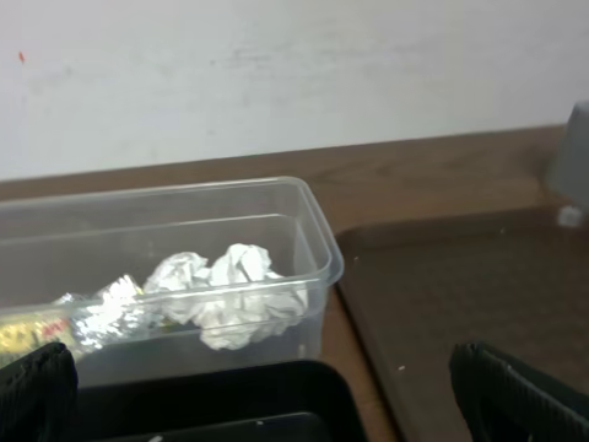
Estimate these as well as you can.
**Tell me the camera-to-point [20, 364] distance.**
Approx. 7.5 cm

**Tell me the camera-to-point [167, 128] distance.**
Approx. 56.6 cm

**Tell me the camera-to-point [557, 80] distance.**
Approx. 66.3 cm

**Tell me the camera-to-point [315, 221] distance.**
Approx. 27.3 cm

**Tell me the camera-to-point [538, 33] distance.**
Approx. 61.7 cm

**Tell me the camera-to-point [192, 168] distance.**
Approx. 57.7 cm

